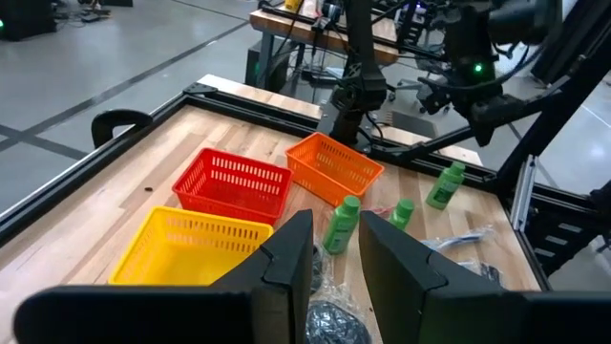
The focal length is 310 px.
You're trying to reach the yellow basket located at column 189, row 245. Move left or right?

Left!

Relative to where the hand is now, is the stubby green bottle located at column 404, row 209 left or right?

Right!

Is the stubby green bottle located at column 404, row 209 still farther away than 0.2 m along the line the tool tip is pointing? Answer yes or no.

Yes

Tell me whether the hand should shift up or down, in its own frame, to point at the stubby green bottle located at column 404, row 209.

You'd move down.

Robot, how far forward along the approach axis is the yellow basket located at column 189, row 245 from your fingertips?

Close to 25.2 cm.

